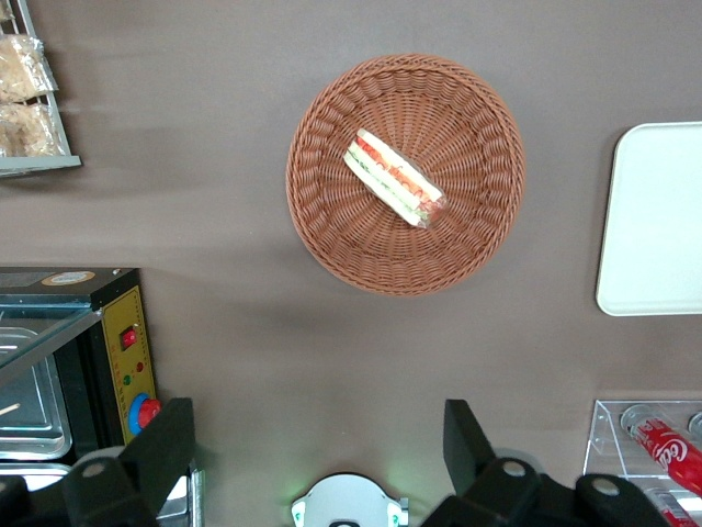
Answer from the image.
I want to know how far the point at (103, 35) is from the camera. No need to be exact. Tell me briefly.
Roughly 21 inches.
Depth order question: does the point at (150, 26) come after the point at (328, 350) going away from the camera? True or false?
False
For this image, is the camera closer to the point at (172, 467) or not, when compared with the point at (534, 428)? True or false?
True
Work out which of the point at (547, 362) and the point at (301, 85) is closer to the camera. Tell me briefly.
the point at (301, 85)
how far away is the point at (328, 350) from the point at (150, 26)
No need to be exact. Tell me briefly.
20 inches
